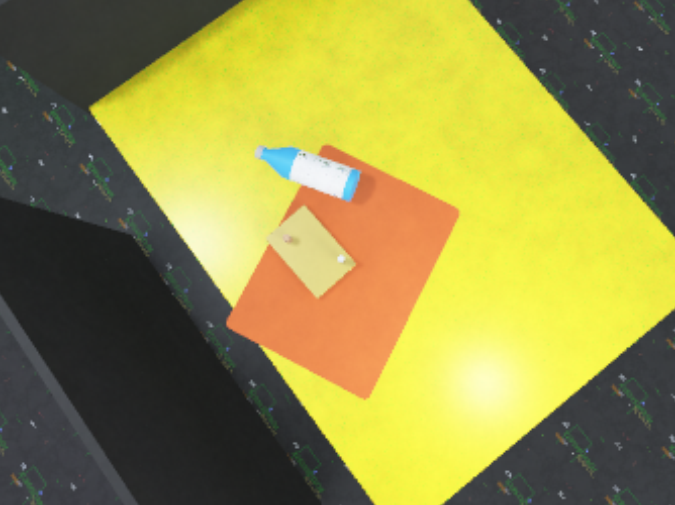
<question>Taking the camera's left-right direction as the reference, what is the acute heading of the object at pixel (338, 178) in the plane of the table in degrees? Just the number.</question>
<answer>21</answer>
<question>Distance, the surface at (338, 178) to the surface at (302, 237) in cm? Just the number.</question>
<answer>14.7</answer>
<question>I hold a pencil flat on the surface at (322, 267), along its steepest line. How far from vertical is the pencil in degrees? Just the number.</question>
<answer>90</answer>
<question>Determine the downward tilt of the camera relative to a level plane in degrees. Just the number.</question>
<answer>83</answer>
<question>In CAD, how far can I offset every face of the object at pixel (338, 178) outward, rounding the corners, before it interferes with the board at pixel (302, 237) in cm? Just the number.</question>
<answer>3.8</answer>
